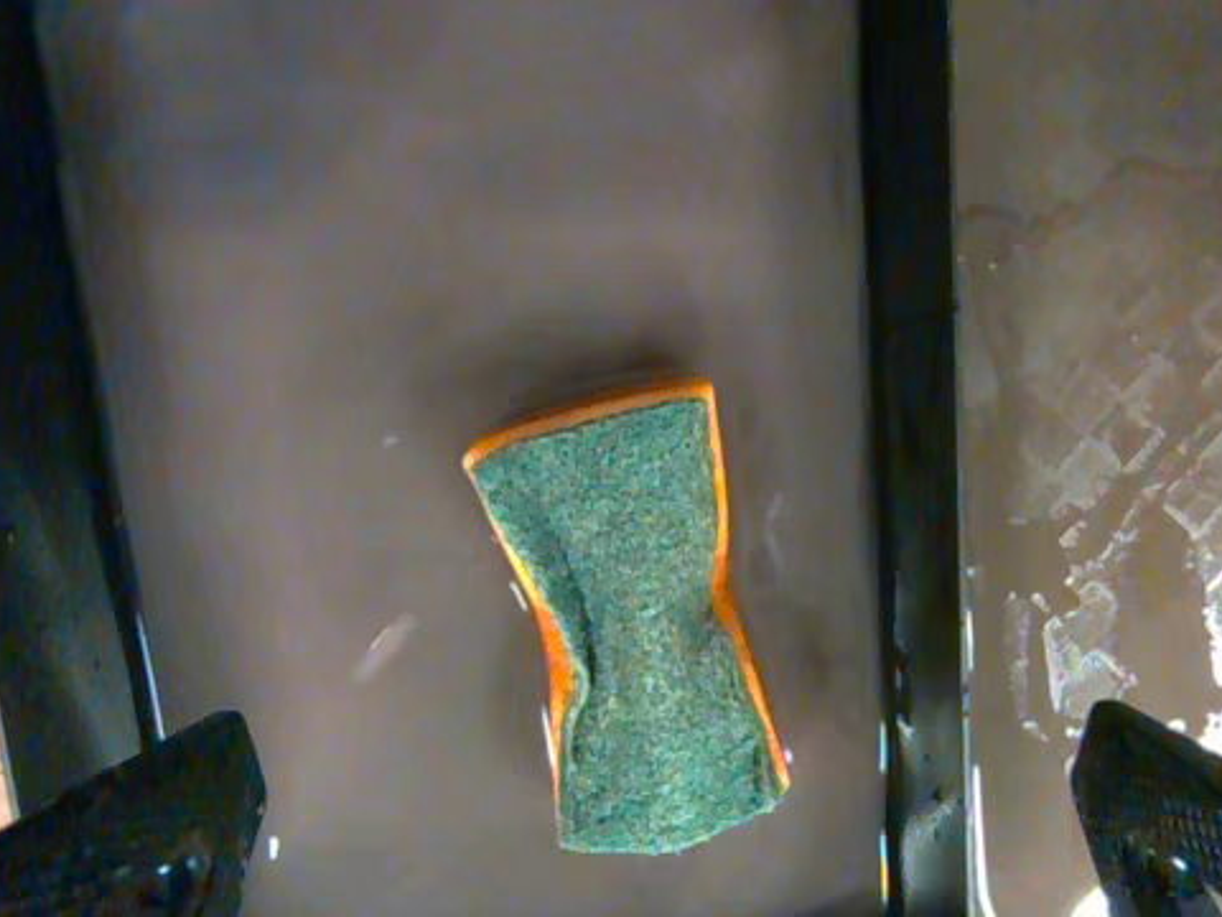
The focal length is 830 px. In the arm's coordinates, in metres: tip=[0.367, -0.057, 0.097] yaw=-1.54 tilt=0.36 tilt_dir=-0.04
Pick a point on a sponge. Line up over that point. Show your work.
Sponge: at (596, 480)
Spot straight below the gripper: (660, 586)
Gap right in the picture: about -0.013 m
Gap up in the picture: about 0.022 m
Picture right, in the arm's axes = (cos(yaw), sin(yaw)) = (cos(-1.54), sin(-1.54)) = (0.031, -1.000)
Picture up, in the arm's axes = (-sin(yaw), cos(yaw)) = (1.000, 0.031)
Move = gap right * picture right + gap up * picture up = -0.013 * (0.031, -1.000) + 0.022 * (1.000, 0.031) = (0.022, 0.014) m
Goal = tip + move = (0.367, -0.057) + (0.022, 0.014) = (0.389, -0.043) m
Length of the move = sqrt(0.022^2 + 0.014^2) = 0.026 m
Already lined up (within 0.02 m)? 0.026 >= 0.02, so no
